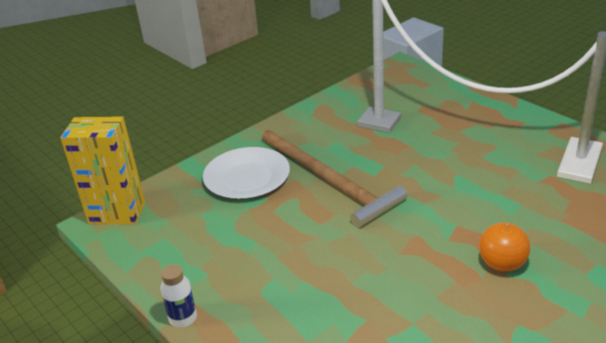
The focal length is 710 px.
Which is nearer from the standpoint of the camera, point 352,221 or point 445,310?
point 445,310

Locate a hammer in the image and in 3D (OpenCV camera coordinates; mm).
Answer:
(340,182), at (67, 20, 1266)

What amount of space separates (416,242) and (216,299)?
1.097 ft

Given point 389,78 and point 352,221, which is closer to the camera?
point 352,221

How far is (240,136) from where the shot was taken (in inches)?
57.34

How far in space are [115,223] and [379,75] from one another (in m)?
0.570

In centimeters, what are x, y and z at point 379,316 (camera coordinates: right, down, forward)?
(11.0, 21.1, 103.1)

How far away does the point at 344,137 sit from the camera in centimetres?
142.4

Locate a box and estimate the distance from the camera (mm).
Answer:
[103, 170], 1181 mm

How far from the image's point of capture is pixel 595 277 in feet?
3.487

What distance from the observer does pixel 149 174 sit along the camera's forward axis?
292.4 centimetres

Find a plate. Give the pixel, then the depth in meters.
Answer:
(246, 172), 1.343 meters

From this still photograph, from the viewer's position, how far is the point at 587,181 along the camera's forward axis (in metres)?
1.244

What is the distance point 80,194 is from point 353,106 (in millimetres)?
603

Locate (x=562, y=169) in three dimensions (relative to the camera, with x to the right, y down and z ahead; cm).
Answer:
(46.1, -0.3, 126.0)

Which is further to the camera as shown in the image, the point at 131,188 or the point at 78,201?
the point at 78,201

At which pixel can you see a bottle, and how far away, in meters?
[177, 296], 1.007 meters

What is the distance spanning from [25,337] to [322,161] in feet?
4.522

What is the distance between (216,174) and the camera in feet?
4.384

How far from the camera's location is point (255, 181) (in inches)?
51.84

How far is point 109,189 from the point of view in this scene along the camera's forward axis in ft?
3.952
